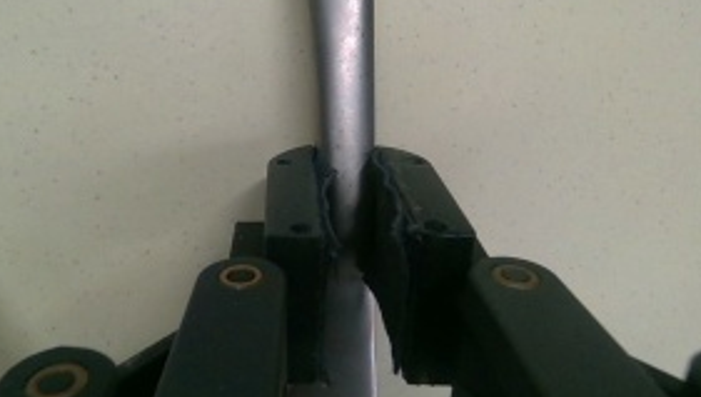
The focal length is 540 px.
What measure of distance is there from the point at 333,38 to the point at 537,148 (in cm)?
6.2

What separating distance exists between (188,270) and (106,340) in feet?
0.066

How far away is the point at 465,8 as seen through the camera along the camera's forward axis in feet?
0.408

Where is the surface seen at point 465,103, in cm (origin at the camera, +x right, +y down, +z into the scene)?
(2.5, -2.1, 12.5)

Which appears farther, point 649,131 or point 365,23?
point 649,131

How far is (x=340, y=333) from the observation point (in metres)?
0.100

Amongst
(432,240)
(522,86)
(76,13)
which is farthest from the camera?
(522,86)

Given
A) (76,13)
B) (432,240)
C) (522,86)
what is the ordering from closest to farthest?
(432,240), (76,13), (522,86)

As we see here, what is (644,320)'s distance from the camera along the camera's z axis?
5.65 inches

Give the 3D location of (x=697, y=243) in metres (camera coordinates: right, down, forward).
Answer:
(0.087, 0.011, 0.148)

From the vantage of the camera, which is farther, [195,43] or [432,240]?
[195,43]

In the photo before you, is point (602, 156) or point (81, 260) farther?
point (602, 156)

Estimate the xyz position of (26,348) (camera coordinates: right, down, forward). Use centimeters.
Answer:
(-5.8, 2.7, 9.1)

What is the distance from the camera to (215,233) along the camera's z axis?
0.107 meters

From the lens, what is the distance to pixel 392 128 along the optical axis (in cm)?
11.9

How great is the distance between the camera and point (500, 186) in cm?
12.8

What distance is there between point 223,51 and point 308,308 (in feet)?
0.189

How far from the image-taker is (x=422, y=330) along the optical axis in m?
0.079

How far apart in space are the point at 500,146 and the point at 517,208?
1.5 centimetres

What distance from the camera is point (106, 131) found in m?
0.098

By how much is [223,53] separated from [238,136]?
0.66 inches

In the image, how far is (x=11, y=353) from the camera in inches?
3.51

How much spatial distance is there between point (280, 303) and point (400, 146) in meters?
0.062
